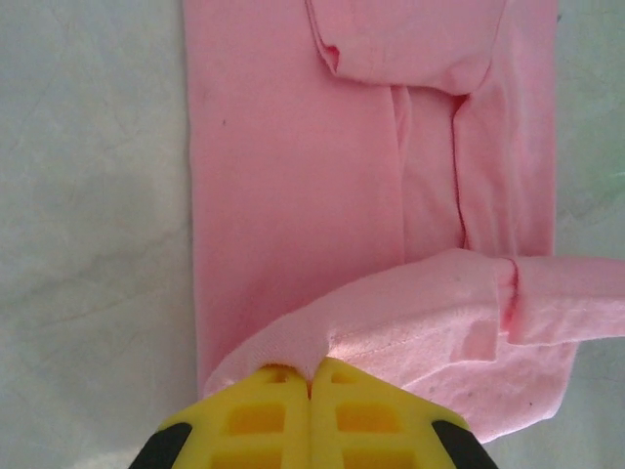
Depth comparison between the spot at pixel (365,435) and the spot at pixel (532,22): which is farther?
the spot at pixel (532,22)
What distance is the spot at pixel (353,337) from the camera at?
around 102 mm
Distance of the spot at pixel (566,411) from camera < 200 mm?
no
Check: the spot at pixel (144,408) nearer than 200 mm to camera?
yes
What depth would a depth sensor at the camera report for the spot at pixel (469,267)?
around 144 mm
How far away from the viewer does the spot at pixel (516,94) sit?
around 222 mm
